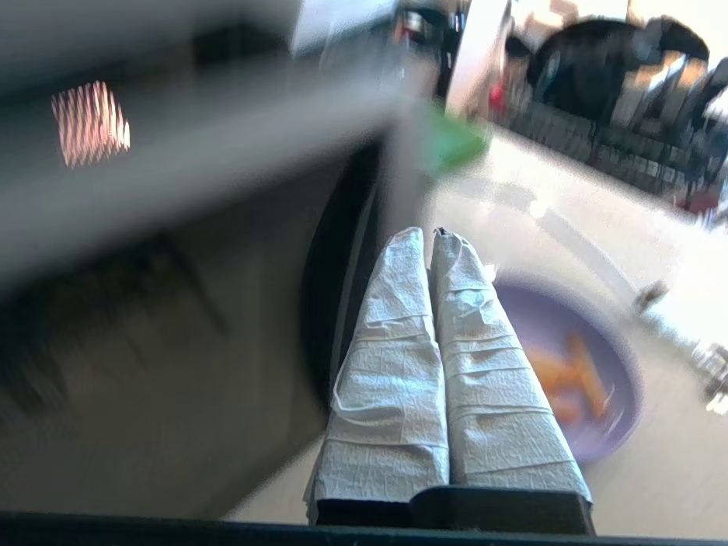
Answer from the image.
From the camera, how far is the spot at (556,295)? 49.7 centimetres
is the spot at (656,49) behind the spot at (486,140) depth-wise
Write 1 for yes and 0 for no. 1
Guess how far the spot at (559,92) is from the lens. 107.7 centimetres
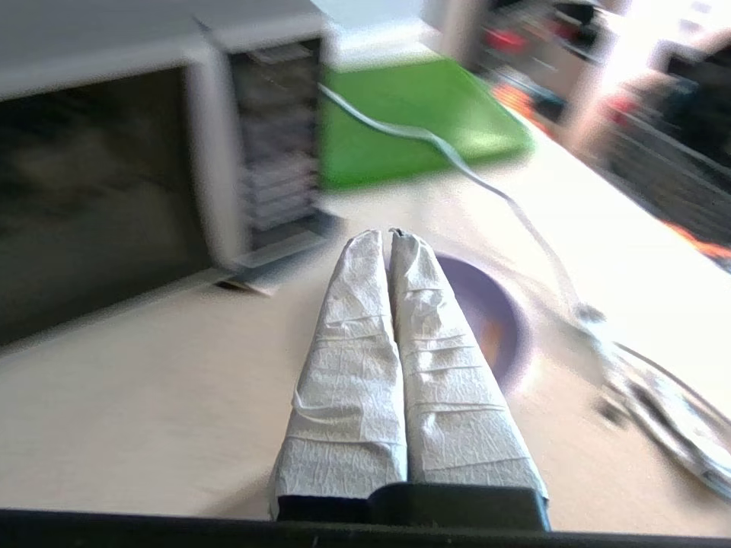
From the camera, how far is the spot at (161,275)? 50.0 centimetres
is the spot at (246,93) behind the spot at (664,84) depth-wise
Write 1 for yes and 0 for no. 0
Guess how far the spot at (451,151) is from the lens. 71.8 centimetres
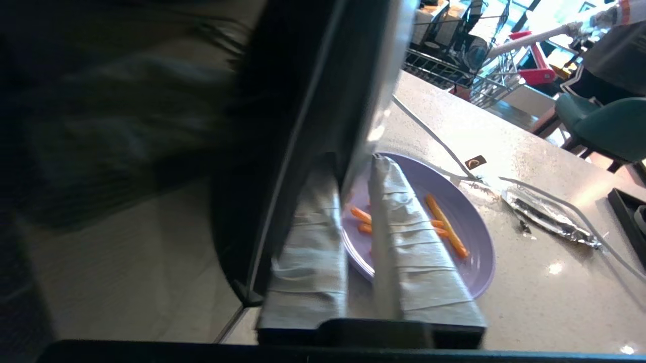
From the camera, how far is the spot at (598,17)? 102.4 centimetres
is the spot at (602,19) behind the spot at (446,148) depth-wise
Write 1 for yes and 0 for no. 1
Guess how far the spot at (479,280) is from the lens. 32.8 centimetres
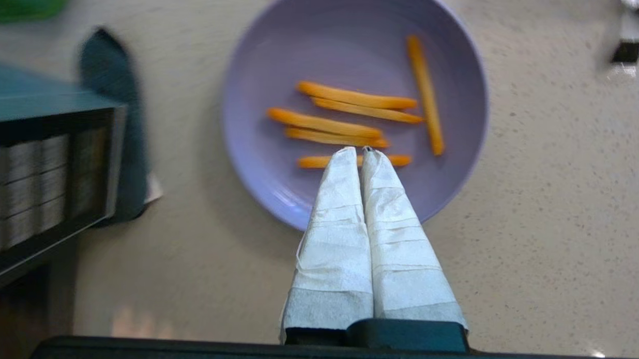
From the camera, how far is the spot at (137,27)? 26.4 centimetres
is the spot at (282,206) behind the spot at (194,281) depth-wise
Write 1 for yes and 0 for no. 0
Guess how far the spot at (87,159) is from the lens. 25.2 centimetres
